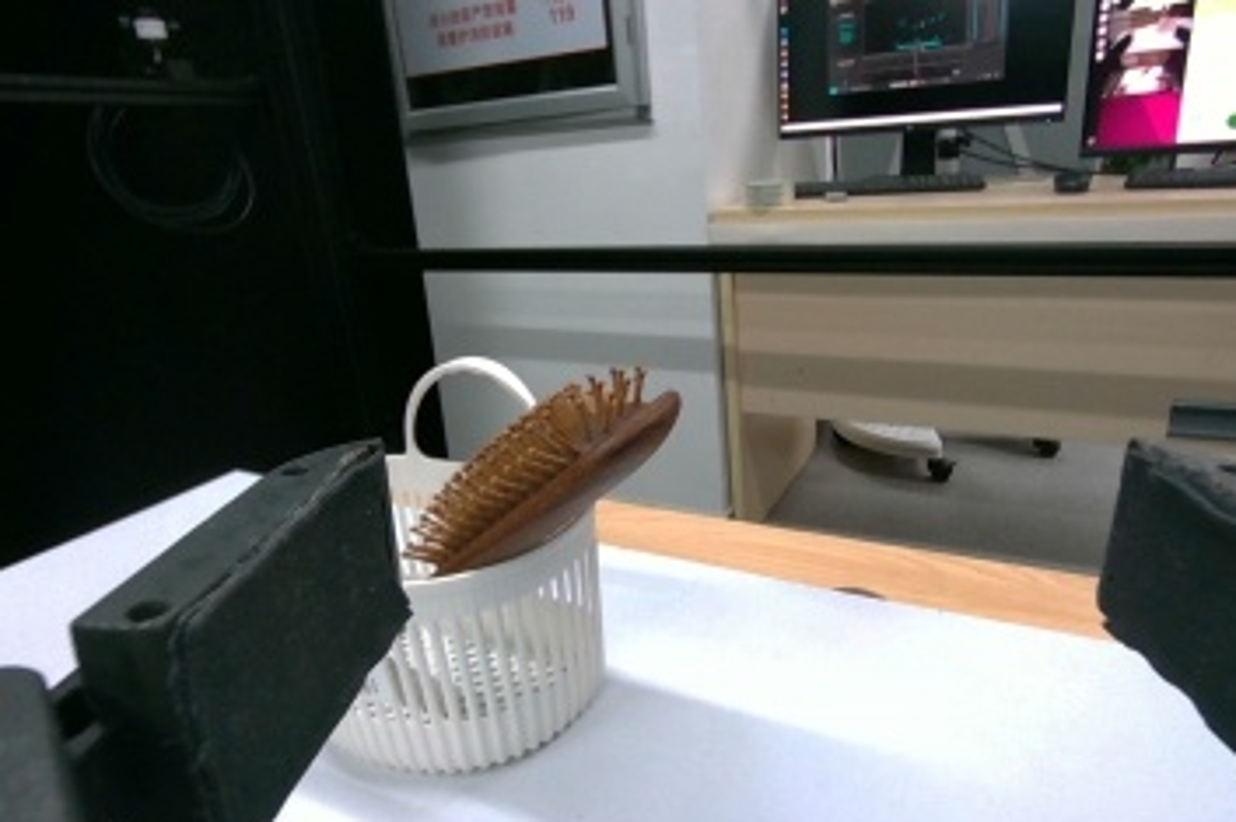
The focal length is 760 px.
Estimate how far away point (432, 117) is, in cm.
163.8
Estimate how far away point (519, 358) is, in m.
1.784
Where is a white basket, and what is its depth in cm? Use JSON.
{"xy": [484, 683], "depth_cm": 30.8}
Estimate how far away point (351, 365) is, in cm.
156.3
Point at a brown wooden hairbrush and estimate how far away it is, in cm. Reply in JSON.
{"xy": [586, 435], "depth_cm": 27.3}
